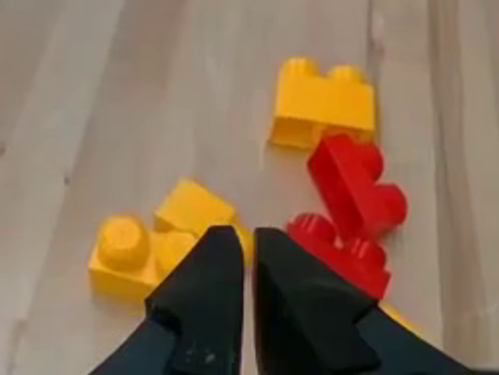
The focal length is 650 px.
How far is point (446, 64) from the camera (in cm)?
48.5
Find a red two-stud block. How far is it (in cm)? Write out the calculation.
Pixel: (366, 206)
Endpoints: (325, 137), (383, 234)
Apparent size = √((383 − 325)² + (234 − 137)²) = 113 px
Actual size ≈ 6.9 cm
Distance = focal length × actual size / apparent size = 650 × 6.9 / 113 = 39.7 cm
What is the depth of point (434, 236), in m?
0.407
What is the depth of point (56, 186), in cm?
41.4
